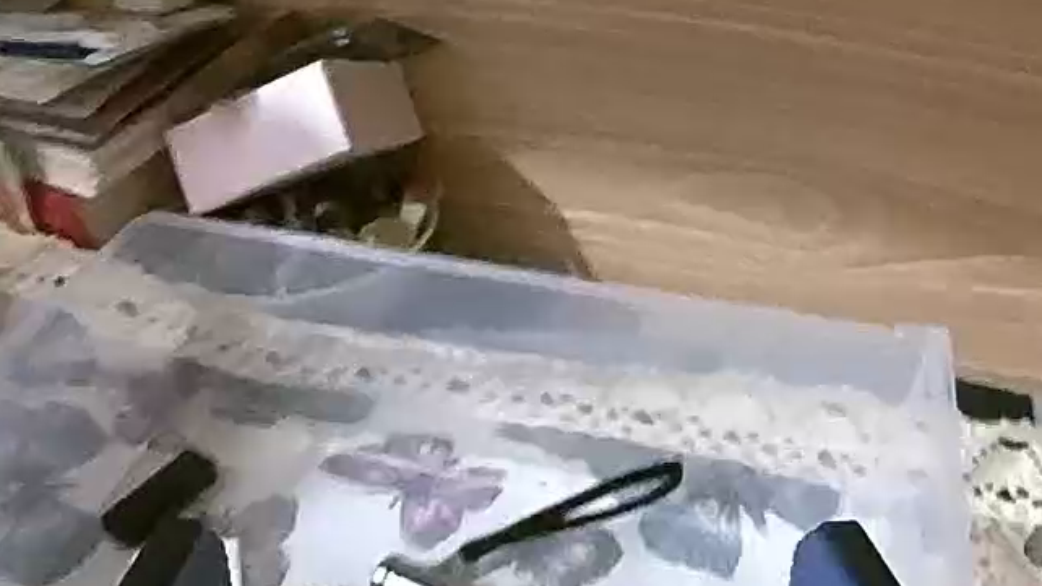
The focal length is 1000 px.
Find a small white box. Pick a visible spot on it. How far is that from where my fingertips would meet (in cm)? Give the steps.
Where the fingertips would meet: pixel (515, 567), depth ≈ 12.9 cm
Small white box: pixel (328, 112), depth ≈ 33.7 cm
Forward = object depth - fingertip depth = 33.7 - 12.9 = 20.8 cm
Right of the fingertips ≈ -6.2 cm
Down from the fingertips ≈ -9.8 cm
Total distance = √(forward² + right² + down²) = √(20.8² + (-6.2)² + (-9.8)²) = 23.8 cm
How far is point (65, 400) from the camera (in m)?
0.341
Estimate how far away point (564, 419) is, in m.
0.344
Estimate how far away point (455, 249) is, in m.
0.434
